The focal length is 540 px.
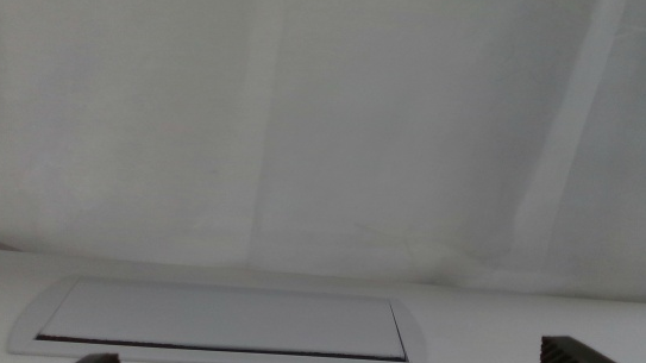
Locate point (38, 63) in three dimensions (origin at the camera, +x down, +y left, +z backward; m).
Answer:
(-0.103, 0.248, -0.489)

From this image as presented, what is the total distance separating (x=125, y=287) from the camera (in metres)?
0.50

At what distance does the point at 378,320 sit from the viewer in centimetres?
49.3

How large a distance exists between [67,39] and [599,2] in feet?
1.55

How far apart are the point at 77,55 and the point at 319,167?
236 mm

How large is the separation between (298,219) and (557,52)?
0.30m

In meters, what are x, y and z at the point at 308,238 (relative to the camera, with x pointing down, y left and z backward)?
(0.060, 0.015, -0.566)

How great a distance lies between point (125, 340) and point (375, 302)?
223 mm

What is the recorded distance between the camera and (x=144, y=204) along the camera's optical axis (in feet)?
1.79

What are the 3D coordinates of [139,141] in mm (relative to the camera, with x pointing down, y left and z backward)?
(-38, 172, -519)

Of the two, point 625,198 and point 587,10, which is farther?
point 625,198

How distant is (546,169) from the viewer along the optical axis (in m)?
0.55

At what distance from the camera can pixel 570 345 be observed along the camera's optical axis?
99mm

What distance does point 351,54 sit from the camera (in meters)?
0.49

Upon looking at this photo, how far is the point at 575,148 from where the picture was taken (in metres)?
0.54

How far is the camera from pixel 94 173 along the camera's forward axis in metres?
0.53

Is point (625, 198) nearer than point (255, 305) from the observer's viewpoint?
No

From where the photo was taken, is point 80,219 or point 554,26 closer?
point 554,26

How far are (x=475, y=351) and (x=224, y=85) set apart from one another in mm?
328

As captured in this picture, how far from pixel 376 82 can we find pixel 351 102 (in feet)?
0.10

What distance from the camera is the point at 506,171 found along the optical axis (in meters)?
0.55
